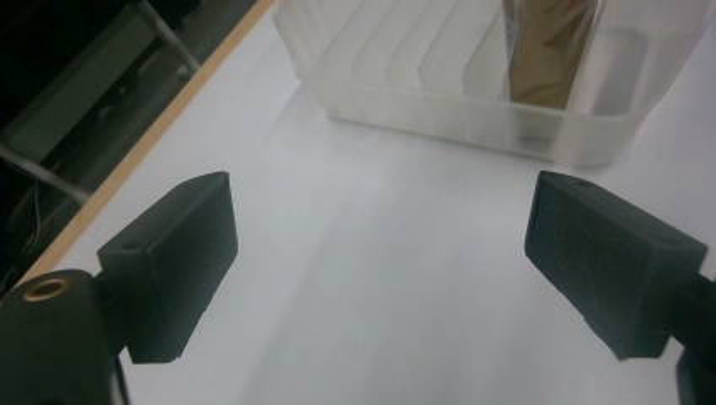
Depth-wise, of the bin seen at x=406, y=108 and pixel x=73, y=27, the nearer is the bin seen at x=406, y=108.
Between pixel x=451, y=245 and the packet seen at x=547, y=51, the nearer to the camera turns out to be the packet seen at x=547, y=51.
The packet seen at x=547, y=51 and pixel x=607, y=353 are 0.144 m apart.
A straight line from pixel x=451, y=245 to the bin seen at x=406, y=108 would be 0.096 m long.
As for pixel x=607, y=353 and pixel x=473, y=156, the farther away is pixel x=473, y=156.
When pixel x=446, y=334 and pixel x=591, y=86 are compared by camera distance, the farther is pixel x=591, y=86.
